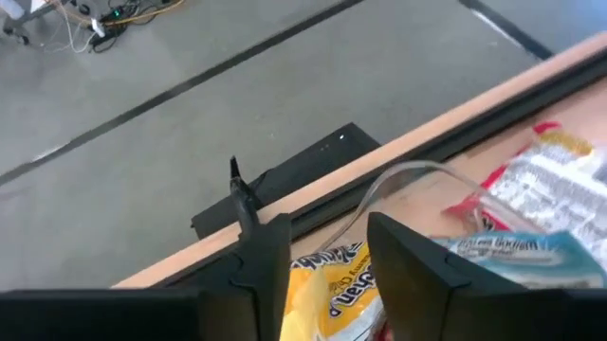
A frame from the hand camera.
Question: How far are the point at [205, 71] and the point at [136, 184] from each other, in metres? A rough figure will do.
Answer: 0.75 m

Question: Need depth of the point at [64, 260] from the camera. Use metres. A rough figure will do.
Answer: 1.38 m

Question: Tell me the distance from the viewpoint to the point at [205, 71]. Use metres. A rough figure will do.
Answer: 1.79 m

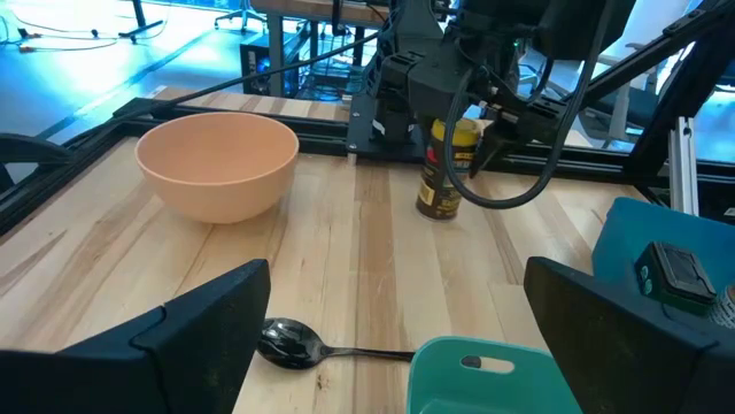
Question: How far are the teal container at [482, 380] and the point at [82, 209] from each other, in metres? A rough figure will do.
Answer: 0.40 m

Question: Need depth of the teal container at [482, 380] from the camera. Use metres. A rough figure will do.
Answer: 0.24 m

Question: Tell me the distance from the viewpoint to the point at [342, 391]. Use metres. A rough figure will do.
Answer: 0.25 m

